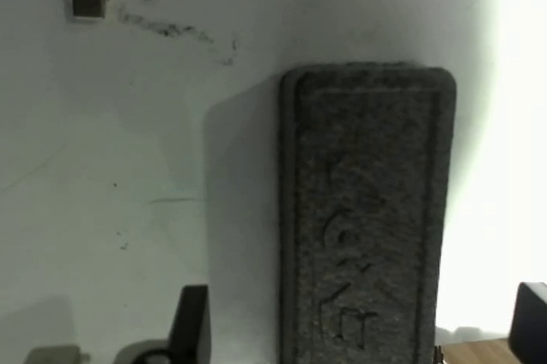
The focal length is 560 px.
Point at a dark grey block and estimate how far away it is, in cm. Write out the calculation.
Pixel: (367, 113)
Endpoints: (281, 245), (440, 245)
Span in the image = 440 - 281 = 159 px
Real span ≈ 5.4 cm
Depth = focal length * real span / span in the image = 560 * 5.4 / 159 = 19.0 cm
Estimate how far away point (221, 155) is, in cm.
19.8
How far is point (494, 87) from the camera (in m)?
0.20
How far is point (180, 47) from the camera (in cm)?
18.7
